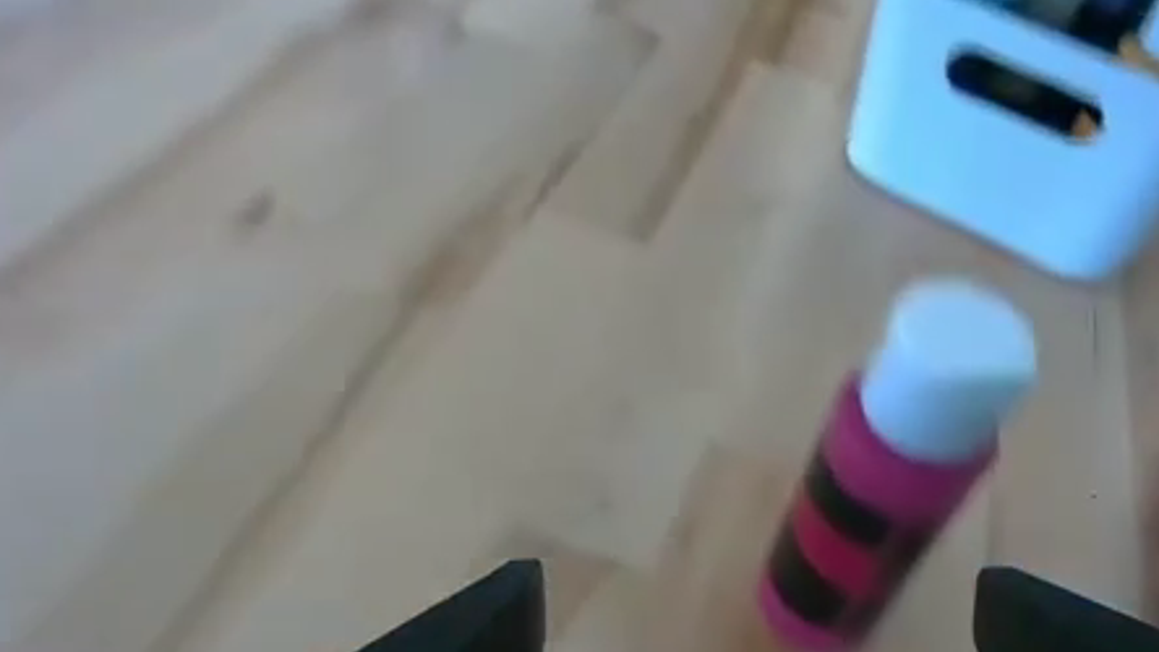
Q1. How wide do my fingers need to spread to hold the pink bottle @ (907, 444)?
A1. 1.2 in.

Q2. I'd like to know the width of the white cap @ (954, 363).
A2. 1.0 in.

